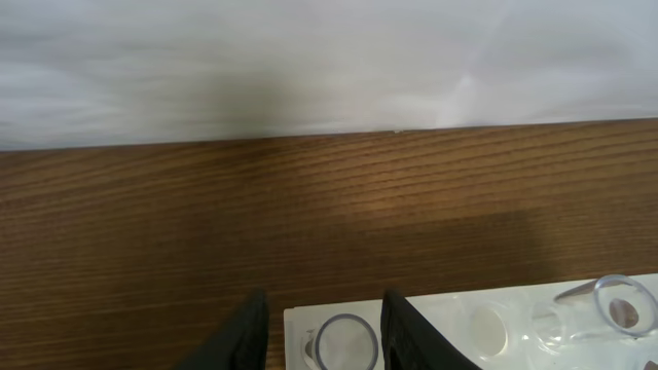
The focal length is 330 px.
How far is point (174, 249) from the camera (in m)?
0.228
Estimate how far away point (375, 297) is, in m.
0.218
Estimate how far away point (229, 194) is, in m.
0.248
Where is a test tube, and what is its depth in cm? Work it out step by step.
Position in the image: (607, 309)
Edge pixels: (590, 282), (597, 340)
Size in pixels = sqrt((597 - 590)^2 + (340 - 282)^2) = 58 px
Physical size ≈ 2.2 cm
Depth = focal length * physical size / size in pixels = 330 * 2.2 / 58 = 12.5 cm
